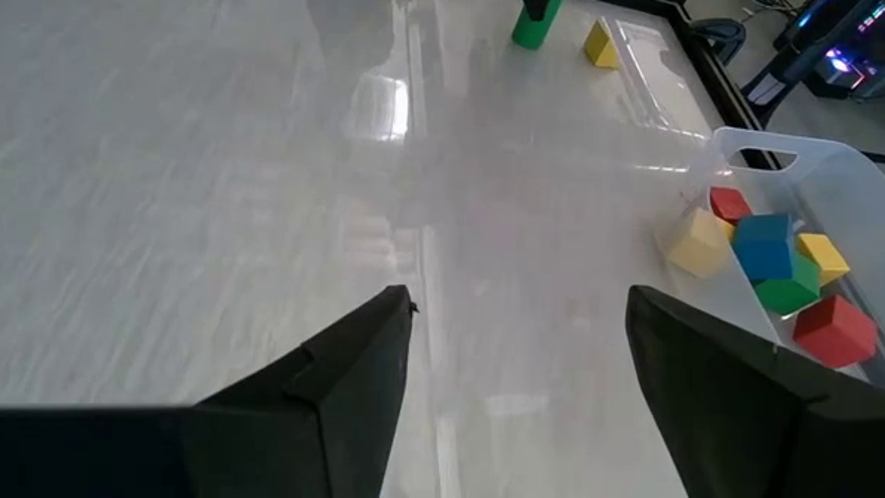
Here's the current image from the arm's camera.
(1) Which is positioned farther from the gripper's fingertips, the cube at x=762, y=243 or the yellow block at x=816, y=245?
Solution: the yellow block
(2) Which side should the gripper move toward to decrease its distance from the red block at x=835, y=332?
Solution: right
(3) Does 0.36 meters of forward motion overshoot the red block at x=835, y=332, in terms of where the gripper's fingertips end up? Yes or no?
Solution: yes
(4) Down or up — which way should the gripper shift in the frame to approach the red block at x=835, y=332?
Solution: down
